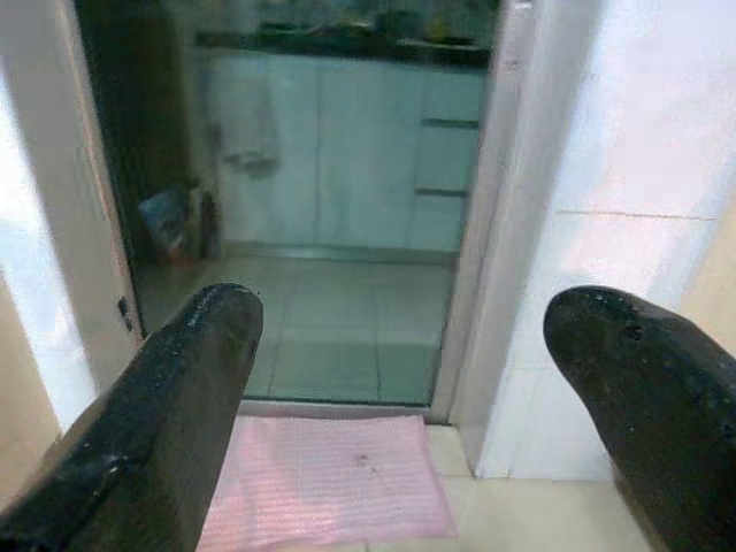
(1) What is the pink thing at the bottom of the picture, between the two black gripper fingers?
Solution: It is a mat lying on the floor.
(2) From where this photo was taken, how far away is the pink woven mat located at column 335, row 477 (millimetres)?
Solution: Approx. 889 mm
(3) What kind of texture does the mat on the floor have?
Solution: It has a ribbed, woven-looking texture.
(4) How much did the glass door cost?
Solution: I can't tell the door's price from a photo.
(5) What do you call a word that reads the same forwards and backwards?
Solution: A palindrome.
